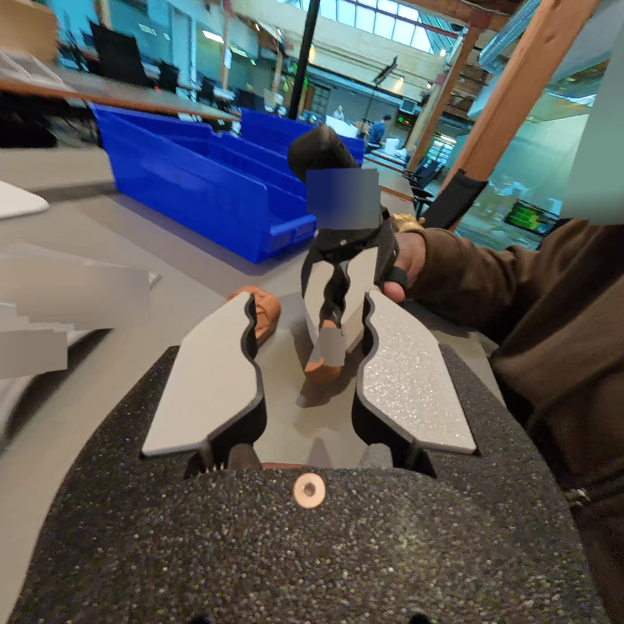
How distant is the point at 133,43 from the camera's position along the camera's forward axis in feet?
7.479

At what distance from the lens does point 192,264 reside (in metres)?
0.308

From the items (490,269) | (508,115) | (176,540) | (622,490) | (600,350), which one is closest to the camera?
(176,540)

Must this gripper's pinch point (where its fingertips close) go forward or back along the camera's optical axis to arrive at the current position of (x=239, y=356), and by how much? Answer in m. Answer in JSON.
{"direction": "back", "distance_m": 0.058}

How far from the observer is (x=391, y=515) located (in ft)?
0.152

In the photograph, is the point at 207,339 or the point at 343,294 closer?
the point at 207,339

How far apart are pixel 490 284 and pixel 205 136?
549 millimetres

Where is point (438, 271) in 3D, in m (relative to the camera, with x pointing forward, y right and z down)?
(0.325, 0.158, -0.050)

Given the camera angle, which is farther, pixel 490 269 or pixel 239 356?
pixel 490 269

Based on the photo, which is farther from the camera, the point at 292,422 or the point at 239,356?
the point at 292,422

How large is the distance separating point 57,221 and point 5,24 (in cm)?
176.7

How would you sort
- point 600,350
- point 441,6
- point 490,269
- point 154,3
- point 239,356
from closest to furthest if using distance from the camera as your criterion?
point 239,356, point 600,350, point 490,269, point 441,6, point 154,3

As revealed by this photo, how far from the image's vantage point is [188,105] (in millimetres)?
2344

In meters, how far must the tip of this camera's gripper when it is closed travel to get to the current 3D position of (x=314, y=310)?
0.082

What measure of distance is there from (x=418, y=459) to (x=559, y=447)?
0.902 feet

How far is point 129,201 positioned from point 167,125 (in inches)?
5.98

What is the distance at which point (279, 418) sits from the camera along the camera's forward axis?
0.189 meters

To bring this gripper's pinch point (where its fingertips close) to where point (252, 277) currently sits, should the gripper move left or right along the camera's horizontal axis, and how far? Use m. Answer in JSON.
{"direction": "left", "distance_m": 0.073}

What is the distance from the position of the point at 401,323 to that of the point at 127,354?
196mm

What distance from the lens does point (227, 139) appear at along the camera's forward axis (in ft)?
1.618

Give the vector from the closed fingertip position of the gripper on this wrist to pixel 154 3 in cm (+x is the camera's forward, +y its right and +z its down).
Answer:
(454.5, -282.0, -551.2)

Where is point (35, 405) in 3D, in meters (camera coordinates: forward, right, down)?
(0.152, -0.161, 0.054)

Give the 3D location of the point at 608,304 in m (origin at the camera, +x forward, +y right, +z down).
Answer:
(0.232, 0.263, -0.006)

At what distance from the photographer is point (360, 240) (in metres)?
0.235

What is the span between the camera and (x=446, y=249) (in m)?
0.320

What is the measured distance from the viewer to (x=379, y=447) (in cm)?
6.0

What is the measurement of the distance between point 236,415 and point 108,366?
0.169 m
